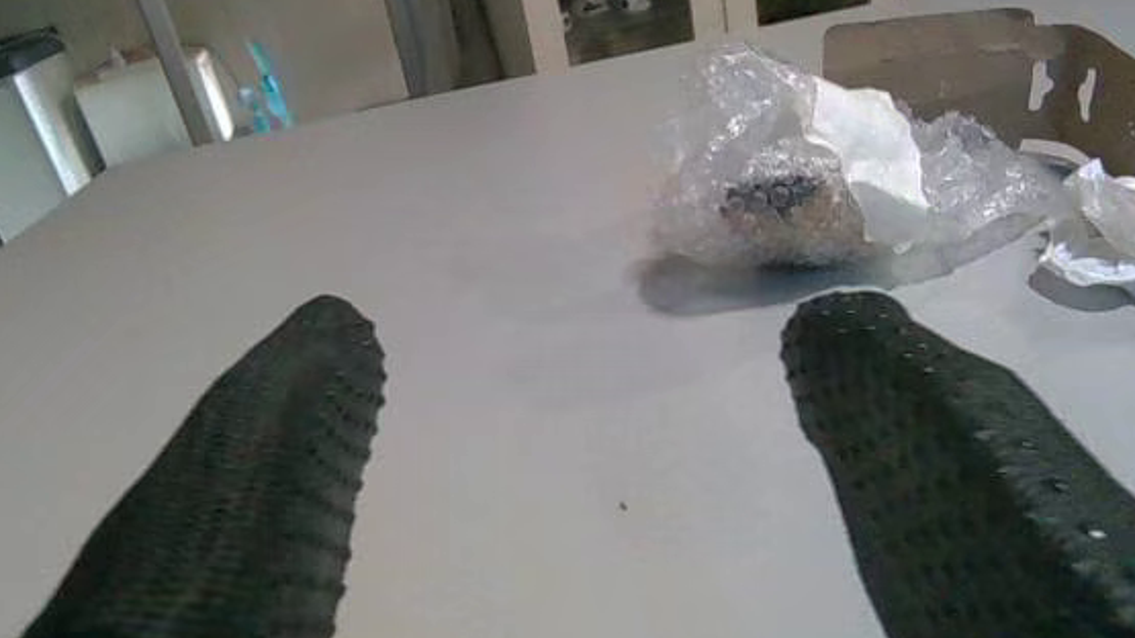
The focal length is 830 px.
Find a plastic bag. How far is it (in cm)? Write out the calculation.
Location: (790, 174)
Edge pixels: (671, 138), (1000, 244)
Size in pixels = sqrt((1000 - 671)^2 + (244 - 138)^2) = 346 px
Physical size ≈ 12.1 cm
Distance = focal length * physical size / size in pixels = 830 * 12.1 / 346 = 29.0 cm
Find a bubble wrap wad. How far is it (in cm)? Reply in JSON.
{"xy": [1013, 567], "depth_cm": 6.2}
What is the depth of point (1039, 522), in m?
0.060
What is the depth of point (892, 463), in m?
0.080
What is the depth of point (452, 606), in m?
0.200
